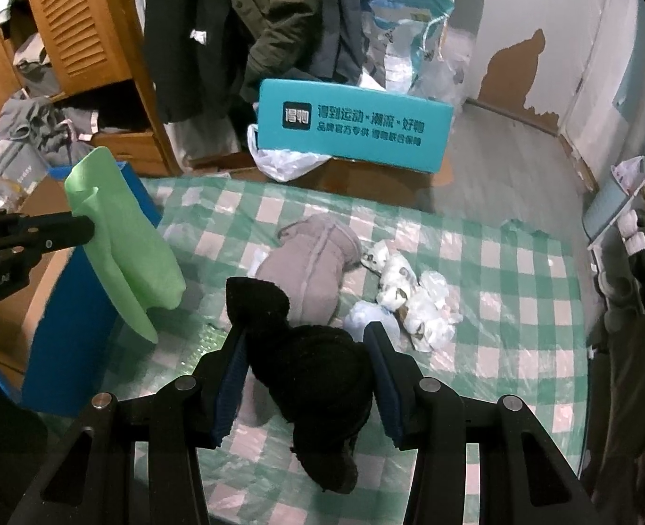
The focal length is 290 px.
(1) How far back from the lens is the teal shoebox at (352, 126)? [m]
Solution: 0.462
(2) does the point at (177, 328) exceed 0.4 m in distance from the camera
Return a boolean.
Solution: false
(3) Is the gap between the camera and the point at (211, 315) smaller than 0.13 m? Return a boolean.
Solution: false
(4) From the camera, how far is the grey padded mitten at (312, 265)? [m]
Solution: 0.269
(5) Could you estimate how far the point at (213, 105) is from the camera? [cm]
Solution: 53.0
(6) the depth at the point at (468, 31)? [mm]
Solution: 629
